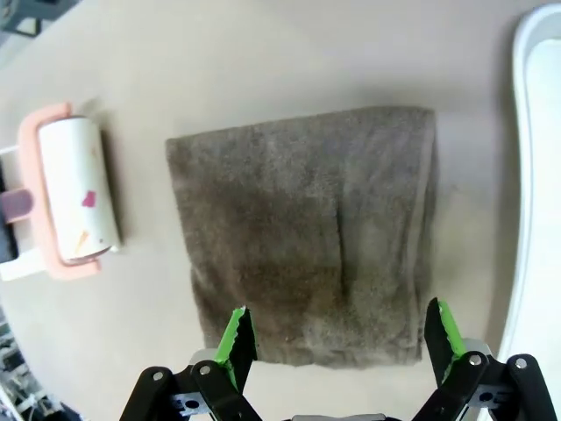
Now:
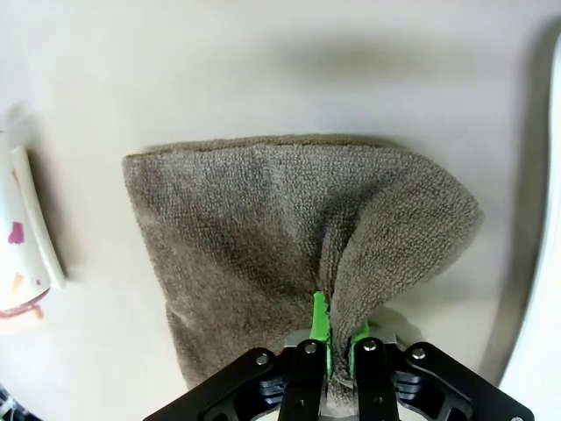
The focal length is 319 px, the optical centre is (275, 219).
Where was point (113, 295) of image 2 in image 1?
[166, 258]
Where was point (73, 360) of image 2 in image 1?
[115, 329]
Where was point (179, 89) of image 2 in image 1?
[235, 88]
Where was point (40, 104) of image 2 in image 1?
[118, 98]
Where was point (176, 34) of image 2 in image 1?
[234, 48]
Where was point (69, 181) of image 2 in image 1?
[139, 160]
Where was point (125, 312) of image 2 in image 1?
[174, 274]
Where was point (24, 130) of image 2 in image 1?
[100, 119]
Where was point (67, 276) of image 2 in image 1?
[124, 244]
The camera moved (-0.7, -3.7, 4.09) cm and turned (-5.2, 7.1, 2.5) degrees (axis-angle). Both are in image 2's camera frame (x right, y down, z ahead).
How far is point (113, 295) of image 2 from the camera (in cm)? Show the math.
Match in image 1: (166, 258)
Lens distortion: too large to triangulate
Estimated depth ≈ 19.3 cm
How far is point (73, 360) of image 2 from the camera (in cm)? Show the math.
Match in image 1: (115, 329)
Lens distortion: too large to triangulate
Estimated depth ≈ 24.6 cm
